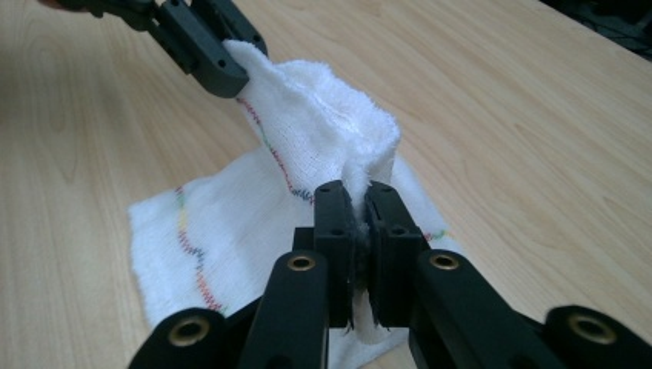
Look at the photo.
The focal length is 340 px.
Where along the depth axis is the cloth located at 323,131, counting from the camera (centimeters)? Return JSON.

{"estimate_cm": 10.3}

What's the depth to the point at 177,140 (centimeters)? Return JSON.

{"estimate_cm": 22.8}

Between the point at 93,109 and the point at 422,325, what's closest to the camera? Return JSON.

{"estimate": "point at 422,325"}

Guess how far the point at 620,143 is from the lens. Answer in centimeters. Return JSON.

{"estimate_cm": 25.1}

whether the point at 243,319 is farther from the viewer than the point at 31,145
Return JSON.

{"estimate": false}

Give the depth of the point at 640,226 relative to the camera. Answer in centimeters. Return JSON.

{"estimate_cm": 21.0}

